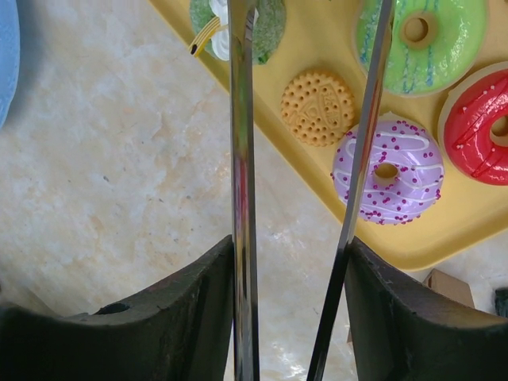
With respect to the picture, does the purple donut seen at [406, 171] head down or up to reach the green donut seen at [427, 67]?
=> up
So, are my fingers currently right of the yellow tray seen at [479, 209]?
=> No.
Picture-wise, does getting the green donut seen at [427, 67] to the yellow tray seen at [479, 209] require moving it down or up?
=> down
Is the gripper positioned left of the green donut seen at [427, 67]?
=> Yes.
